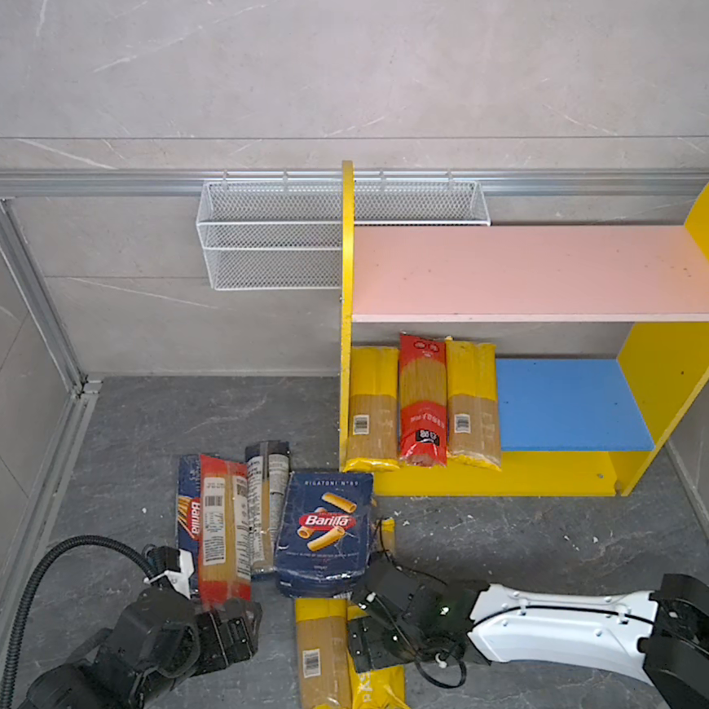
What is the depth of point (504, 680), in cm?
85.0
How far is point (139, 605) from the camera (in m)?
0.543
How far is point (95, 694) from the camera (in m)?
0.517
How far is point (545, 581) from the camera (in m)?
0.944
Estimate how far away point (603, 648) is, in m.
0.498
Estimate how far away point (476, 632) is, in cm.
58.8
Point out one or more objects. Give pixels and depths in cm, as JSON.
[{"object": "yellow spaghetti pack top", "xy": [373, 375], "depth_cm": 99.7}]
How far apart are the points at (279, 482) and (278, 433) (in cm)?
14.3
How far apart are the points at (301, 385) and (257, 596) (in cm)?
45.7
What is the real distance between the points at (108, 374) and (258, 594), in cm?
60.5
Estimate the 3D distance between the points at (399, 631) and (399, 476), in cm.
41.3
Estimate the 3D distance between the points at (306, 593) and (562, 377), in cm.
56.7
